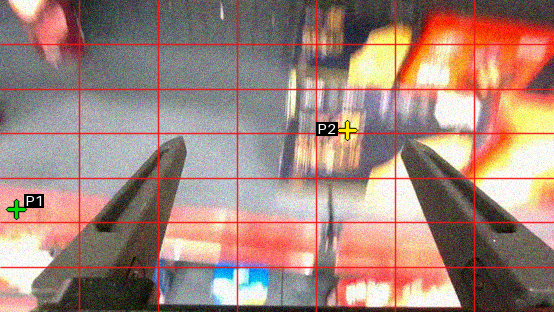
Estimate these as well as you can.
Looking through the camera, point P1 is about 0.26 m away.
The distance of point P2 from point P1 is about 0.31 m.
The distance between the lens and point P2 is 0.25 m.
